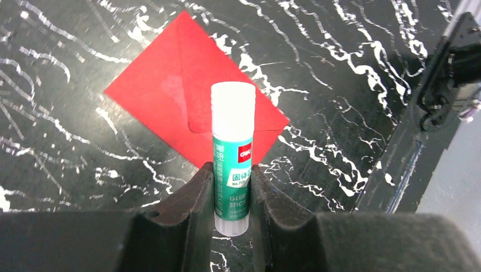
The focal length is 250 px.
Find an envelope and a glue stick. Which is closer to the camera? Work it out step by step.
Envelope: pixel (161, 88), depth ≈ 23.3 cm
Glue stick: pixel (232, 94), depth ≈ 10.8 cm
Comparison: 10.8 < 23.3
Answer: glue stick
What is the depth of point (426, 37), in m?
0.387
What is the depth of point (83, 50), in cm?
20.9
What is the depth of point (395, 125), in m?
0.367
